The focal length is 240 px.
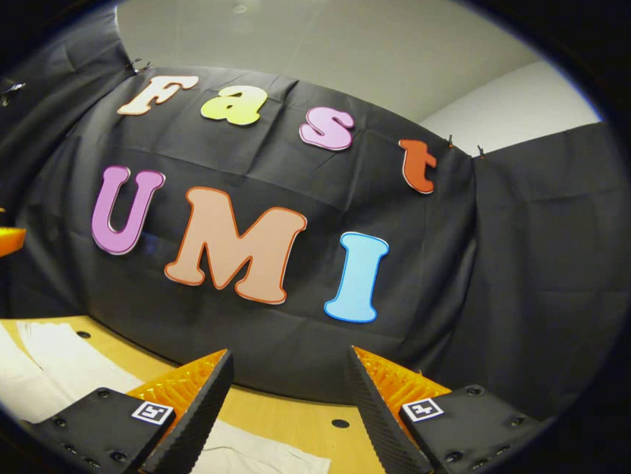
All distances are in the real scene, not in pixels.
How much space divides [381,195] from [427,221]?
0.226 metres

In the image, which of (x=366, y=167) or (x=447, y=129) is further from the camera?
(x=447, y=129)

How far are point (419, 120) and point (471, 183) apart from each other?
5.257 ft

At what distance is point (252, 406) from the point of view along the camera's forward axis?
479mm

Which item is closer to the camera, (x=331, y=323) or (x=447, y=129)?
(x=331, y=323)

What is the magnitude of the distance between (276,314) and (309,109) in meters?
0.845

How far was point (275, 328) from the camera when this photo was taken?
60.6cm

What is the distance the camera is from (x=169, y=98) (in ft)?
2.175

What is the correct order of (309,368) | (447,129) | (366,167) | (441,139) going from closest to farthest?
(309,368)
(366,167)
(441,139)
(447,129)

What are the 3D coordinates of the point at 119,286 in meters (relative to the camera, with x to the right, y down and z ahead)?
(-0.627, 0.173, 0.550)

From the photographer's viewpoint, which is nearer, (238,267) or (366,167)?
(238,267)

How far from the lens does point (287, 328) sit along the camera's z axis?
0.610 meters

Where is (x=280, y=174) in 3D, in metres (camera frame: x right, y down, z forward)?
(-0.104, -0.220, 0.701)

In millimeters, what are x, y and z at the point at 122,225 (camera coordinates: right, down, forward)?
(-611, -53, 572)

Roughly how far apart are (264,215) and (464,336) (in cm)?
87.2

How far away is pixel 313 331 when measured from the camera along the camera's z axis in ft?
2.022

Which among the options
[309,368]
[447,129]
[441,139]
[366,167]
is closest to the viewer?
[309,368]

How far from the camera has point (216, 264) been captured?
607 millimetres

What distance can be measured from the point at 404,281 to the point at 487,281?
0.394m

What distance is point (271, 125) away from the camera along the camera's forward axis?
2.429 ft

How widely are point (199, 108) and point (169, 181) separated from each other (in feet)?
1.225

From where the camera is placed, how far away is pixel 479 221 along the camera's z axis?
913 mm

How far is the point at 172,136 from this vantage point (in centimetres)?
66.1
